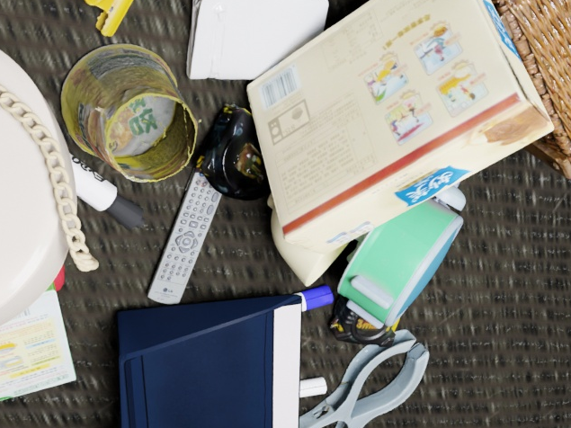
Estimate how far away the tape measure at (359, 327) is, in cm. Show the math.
Edges: (331, 312), (392, 341)
True span ≈ 6.7 cm
Span in the image = √((392 − 331)² + (341 − 312)²) = 68 px
Focal length ≈ 830 px
Depth = focal length × true span / span in the image = 830 × 6.7 / 68 = 81.8 cm
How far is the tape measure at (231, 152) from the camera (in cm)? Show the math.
Edges: (232, 105), (232, 198)
True span ≈ 8.1 cm
Span in the image = 198 − 105 = 93 px
Depth = focal length × true span / span in the image = 830 × 8.1 / 93 = 72.3 cm
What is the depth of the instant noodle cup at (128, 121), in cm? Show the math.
Edges: (132, 44), (132, 181)
True span ≈ 10.6 cm
Span in the image = 181 − 44 = 137 px
Depth = focal length × true span / span in the image = 830 × 10.6 / 137 = 64.2 cm
